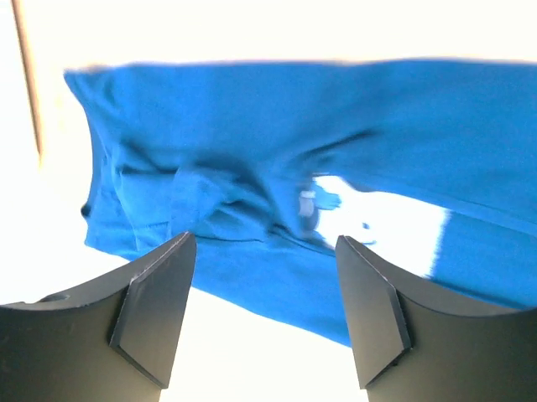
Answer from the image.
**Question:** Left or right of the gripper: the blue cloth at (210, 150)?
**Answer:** left

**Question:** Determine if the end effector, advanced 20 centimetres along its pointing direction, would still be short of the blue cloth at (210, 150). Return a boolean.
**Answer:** false

